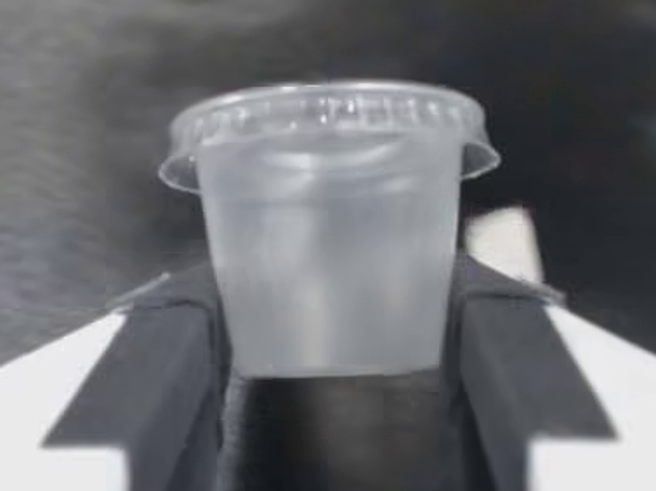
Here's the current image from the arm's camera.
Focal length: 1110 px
What's the depth to the surface at (x=318, y=392), in inches? Number only.
Answer:
6.4
The surface at (x=65, y=252): how much farther than the surface at (x=641, y=278), in inches? Number only.
Answer:
1.0
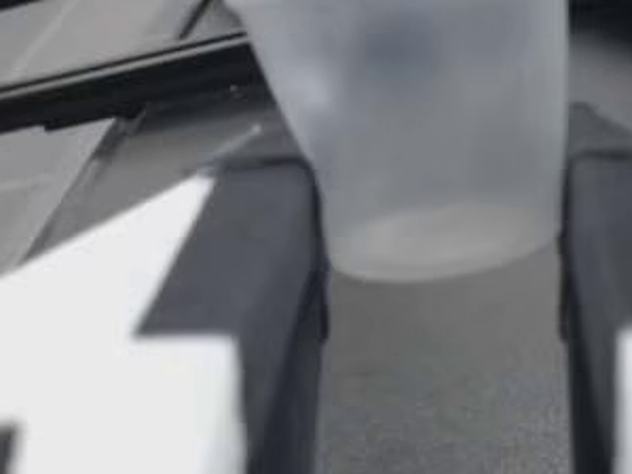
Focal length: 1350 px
What's the depth to the surface at (x=540, y=322), in inches? Number only.
Answer:
15.6
